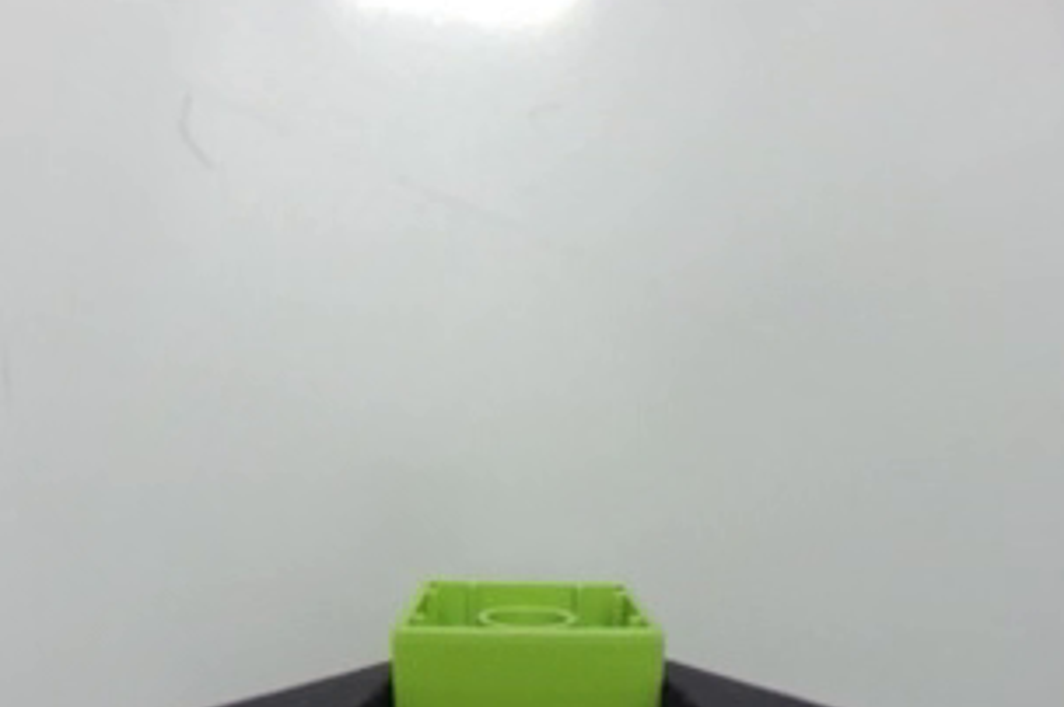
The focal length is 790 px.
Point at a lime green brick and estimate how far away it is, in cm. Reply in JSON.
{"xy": [530, 659], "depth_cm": 9.3}
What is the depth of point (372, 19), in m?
0.15
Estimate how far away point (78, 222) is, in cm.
14.3
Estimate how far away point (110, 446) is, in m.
0.14
